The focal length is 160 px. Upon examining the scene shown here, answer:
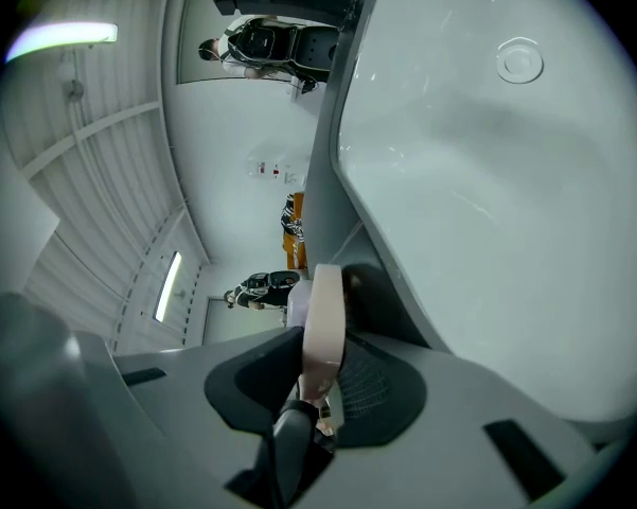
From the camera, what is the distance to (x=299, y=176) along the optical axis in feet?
7.723

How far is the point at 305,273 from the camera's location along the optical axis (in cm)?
369.2

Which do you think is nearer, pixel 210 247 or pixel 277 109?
pixel 277 109

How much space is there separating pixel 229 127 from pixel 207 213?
6.102ft

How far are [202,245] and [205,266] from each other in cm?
69.7

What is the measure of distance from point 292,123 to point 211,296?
4.155m

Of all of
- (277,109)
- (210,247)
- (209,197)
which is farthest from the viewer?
(210,247)

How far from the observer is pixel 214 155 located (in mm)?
2142

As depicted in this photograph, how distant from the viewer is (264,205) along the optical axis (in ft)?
10.227

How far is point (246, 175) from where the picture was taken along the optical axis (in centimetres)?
254.8

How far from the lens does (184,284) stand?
3.054 m

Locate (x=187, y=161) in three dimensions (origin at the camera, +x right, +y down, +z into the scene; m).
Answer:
(-2.287, -1.592, 2.076)

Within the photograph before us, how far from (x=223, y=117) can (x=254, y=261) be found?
11.728 ft

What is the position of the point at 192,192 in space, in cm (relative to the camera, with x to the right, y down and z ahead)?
(-247.4, -120.1, 254.6)

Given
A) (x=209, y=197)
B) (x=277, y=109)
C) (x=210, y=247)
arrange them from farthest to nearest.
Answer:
(x=210, y=247)
(x=209, y=197)
(x=277, y=109)

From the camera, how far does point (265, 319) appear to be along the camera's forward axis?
374.7cm

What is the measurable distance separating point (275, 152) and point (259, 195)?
3.002 ft

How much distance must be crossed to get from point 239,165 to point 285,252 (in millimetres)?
2601

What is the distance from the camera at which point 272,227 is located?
11.844 feet

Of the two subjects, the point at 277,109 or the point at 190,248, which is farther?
the point at 190,248

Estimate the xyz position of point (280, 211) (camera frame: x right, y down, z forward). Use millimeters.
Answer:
(-818, -917, 3306)

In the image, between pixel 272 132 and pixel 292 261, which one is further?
pixel 292 261

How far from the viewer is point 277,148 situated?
7.505 ft
